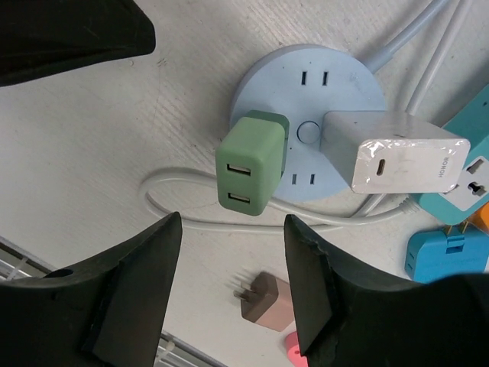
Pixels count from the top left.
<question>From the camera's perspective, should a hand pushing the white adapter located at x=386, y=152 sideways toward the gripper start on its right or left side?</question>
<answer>right</answer>
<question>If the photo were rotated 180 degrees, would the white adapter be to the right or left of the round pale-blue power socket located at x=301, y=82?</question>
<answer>left</answer>
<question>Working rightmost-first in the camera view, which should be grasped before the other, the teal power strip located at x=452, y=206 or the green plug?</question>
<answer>the teal power strip</answer>
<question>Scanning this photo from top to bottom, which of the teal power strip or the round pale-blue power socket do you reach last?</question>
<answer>the teal power strip</answer>
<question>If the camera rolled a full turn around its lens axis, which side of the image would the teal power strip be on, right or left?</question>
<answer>right</answer>
